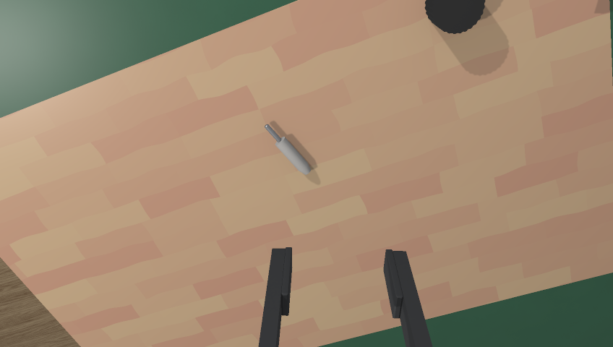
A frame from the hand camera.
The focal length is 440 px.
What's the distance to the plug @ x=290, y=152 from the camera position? Approx. 37.3 cm.
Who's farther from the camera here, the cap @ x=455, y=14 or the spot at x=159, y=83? The spot at x=159, y=83.
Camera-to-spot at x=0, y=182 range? Approx. 40.0 cm.
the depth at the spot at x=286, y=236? Approx. 42.8 cm.
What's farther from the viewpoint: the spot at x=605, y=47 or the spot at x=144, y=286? The spot at x=144, y=286.
